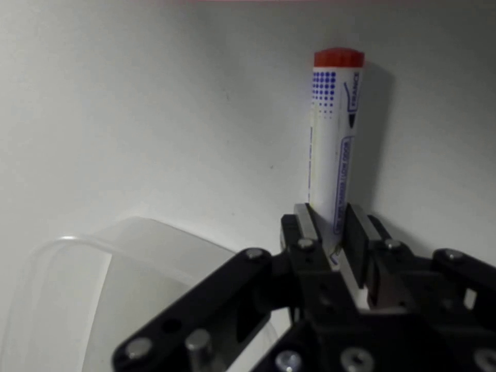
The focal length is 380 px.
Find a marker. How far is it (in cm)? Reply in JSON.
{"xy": [338, 61], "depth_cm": 14.2}
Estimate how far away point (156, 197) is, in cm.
19.6
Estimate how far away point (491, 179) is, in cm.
17.5
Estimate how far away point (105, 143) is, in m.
0.190
